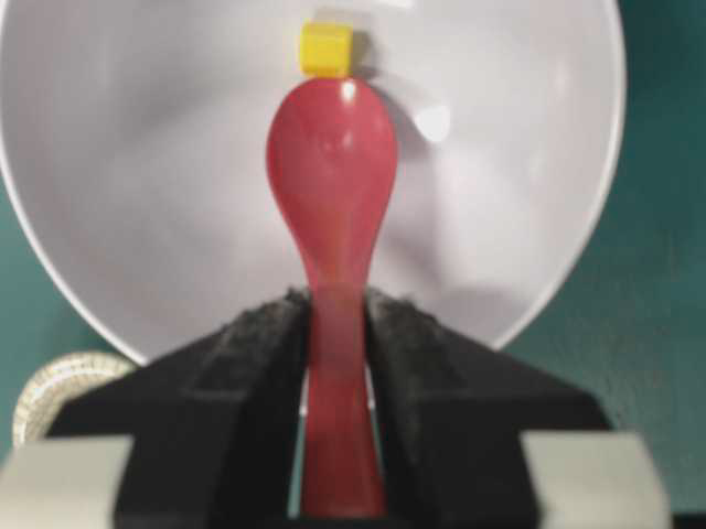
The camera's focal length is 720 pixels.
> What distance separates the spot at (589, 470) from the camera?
It's about 0.074 m away.
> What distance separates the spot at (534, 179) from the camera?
It's about 0.207 m away.
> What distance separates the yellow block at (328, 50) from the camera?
It's about 0.219 m away.
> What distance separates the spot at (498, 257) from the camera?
It's about 0.206 m away.
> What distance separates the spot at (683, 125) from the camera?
It's about 0.242 m away.
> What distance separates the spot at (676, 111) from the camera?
It's about 0.241 m away.
